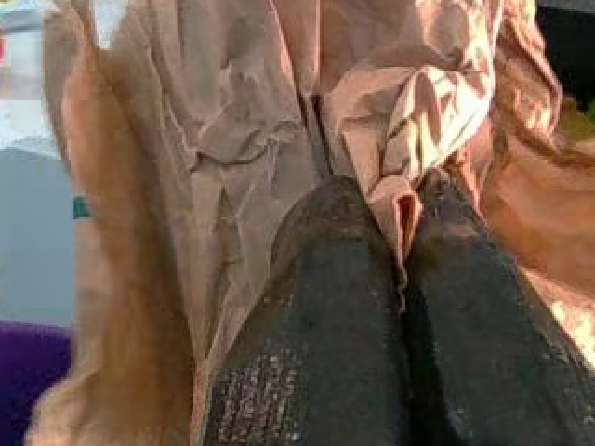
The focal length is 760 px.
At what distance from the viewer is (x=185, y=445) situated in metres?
0.12

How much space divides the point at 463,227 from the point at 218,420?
0.106 feet

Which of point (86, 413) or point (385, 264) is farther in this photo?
point (86, 413)

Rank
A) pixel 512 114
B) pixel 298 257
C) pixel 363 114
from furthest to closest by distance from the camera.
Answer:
pixel 512 114 > pixel 363 114 > pixel 298 257

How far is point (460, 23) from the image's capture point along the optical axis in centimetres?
10.5

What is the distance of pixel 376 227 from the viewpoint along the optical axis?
3.21 inches

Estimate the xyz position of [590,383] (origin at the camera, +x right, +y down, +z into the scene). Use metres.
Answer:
(0.024, 0.013, 0.064)

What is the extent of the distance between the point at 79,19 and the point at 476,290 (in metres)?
0.10

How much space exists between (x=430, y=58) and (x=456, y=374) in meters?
0.06

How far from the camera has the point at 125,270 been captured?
0.414 ft

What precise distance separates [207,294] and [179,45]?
0.138ft

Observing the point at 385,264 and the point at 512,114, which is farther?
the point at 512,114

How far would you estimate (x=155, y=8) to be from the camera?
13.1 centimetres

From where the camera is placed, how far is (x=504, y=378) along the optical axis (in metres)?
0.06

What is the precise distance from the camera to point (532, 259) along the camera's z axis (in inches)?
4.99

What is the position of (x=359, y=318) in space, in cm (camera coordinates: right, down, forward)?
(0.5, 0.8, 6.6)

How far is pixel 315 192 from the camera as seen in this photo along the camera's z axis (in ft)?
0.31

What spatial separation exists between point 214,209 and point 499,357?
6.5cm

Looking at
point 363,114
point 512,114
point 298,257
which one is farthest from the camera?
point 512,114

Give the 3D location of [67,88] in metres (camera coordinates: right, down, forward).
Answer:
(-0.042, -0.025, 0.137)

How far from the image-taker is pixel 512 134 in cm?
13.4

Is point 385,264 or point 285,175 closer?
point 385,264
